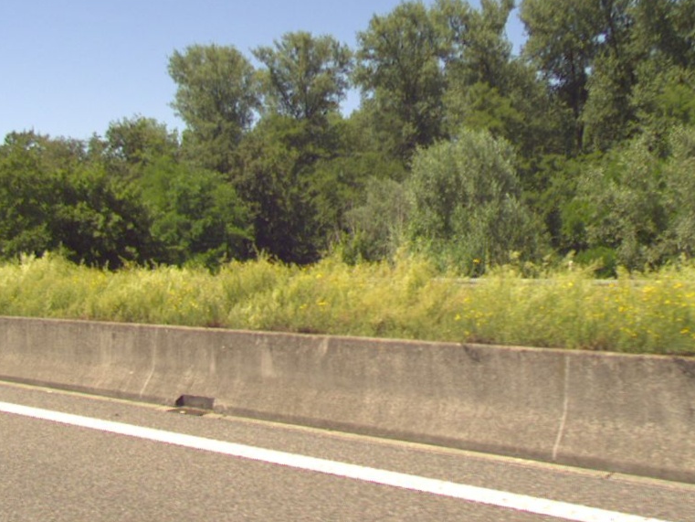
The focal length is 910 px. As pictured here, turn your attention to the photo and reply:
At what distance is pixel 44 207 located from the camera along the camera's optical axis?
5852cm

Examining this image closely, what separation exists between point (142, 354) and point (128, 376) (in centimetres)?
29

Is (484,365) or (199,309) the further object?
(199,309)

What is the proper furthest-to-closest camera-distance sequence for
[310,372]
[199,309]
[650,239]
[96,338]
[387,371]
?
[650,239], [96,338], [199,309], [310,372], [387,371]

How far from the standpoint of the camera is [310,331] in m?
8.88

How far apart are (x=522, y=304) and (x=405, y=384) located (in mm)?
1276

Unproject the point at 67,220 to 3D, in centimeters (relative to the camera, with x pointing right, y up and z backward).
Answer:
(-1822, 251, -5827)

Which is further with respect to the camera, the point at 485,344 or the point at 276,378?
the point at 276,378

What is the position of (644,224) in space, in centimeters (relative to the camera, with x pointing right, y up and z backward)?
(1423, 172, -4467)

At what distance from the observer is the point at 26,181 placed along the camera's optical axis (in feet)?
188

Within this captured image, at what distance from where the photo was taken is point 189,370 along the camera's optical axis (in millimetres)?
9649

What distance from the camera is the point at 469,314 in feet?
26.3

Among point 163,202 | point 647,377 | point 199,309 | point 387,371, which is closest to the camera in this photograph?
point 647,377

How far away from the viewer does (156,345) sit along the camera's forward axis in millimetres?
10108

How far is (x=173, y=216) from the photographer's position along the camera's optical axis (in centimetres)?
7233

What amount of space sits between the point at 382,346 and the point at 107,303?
15.0 feet

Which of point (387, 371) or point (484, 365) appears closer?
point (484, 365)

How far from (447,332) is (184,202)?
66804mm

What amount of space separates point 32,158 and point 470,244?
35.8 metres

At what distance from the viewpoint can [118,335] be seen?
10.6 metres

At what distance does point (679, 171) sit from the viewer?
39279 millimetres

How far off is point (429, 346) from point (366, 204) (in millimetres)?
67976

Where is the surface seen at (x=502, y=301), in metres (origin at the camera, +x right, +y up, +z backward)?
(1.51, -0.38, -9.03)
